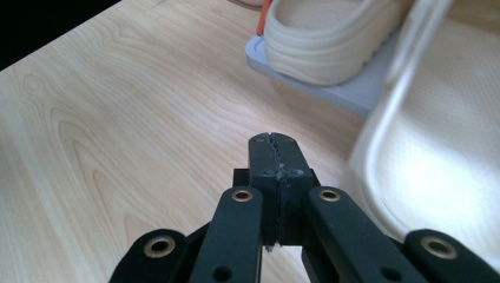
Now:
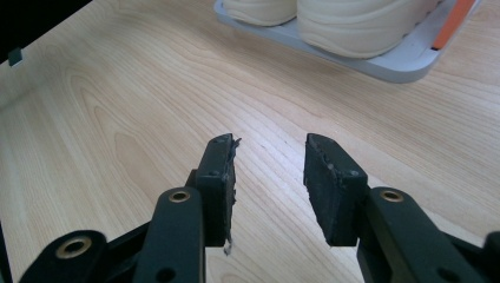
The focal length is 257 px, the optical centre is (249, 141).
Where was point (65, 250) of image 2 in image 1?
on the gripper
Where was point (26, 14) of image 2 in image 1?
[0, 34]
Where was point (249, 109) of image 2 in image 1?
hidden
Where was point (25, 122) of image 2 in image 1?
out of view
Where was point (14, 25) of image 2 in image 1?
out of view
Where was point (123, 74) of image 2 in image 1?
[130, 127]
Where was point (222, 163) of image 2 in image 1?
on the gripper
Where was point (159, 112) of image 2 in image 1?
[186, 189]
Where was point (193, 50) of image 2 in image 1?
[223, 102]
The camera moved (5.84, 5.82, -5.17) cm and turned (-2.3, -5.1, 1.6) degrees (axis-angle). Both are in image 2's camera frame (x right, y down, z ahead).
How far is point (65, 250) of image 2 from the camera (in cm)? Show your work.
In image 1: it moves with the camera, so can't triangulate
Depth by eye ≈ 5.4 cm
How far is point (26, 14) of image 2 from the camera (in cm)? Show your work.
In image 1: (0, 34)
Lens distortion: small
With the camera's turn undone = (0, 34) rotated by (2.3, 5.1, -1.6) degrees = (35, 37)
Parallax in y = 37 − 14 = 23 px
Pixels from centre = 37 − 141 = -104 px
Depth = (focal length × move down − pixels from centre × move ahead) / parallax = (257 × 5.82 − (-104) × (-5.17)) / 23 = (1495.74 − 537.68) / 23 = 958.06 / 23 = 41.7 cm
